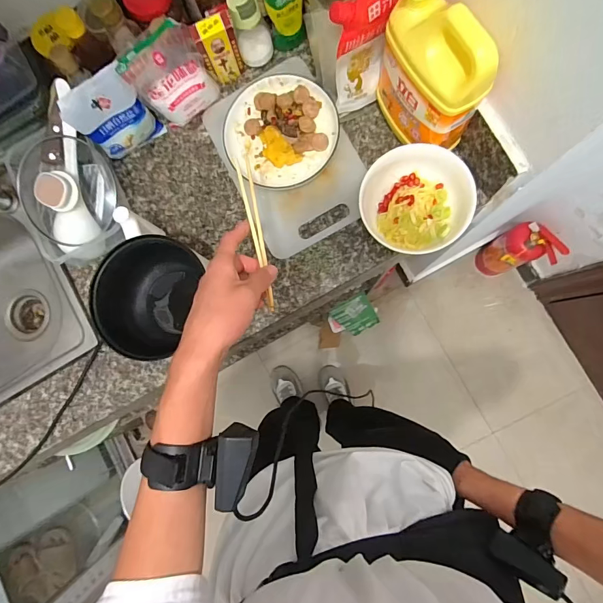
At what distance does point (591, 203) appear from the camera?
3.125 feet

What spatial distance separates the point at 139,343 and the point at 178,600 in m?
0.39

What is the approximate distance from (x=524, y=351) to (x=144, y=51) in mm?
1460

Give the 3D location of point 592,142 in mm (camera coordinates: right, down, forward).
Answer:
(649, -353, 863)

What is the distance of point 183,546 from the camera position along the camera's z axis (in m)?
0.31

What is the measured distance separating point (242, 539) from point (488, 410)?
47.85 inches

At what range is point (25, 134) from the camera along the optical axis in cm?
60.3

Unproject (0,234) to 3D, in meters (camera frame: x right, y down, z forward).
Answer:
(-0.628, -0.139, 0.779)

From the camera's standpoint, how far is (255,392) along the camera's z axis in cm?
142.8

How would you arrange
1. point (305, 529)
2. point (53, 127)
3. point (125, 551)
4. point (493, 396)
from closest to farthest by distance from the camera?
point (125, 551) → point (305, 529) → point (53, 127) → point (493, 396)

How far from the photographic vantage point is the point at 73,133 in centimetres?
57.8

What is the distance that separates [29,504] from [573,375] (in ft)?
5.95

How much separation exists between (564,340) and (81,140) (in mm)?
1566

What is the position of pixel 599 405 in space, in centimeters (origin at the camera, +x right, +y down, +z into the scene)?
(106.8, 37.5, 136.5)

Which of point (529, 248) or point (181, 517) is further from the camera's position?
point (529, 248)

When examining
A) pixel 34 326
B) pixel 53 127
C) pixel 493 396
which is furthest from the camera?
pixel 493 396

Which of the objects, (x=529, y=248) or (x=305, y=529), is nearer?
(x=305, y=529)

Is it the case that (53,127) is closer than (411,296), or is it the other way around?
(53,127)

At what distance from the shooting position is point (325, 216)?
630mm

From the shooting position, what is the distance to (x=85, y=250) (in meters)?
0.62

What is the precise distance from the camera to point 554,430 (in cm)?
140.8

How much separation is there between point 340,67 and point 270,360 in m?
1.07

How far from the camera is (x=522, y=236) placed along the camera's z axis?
3.650ft
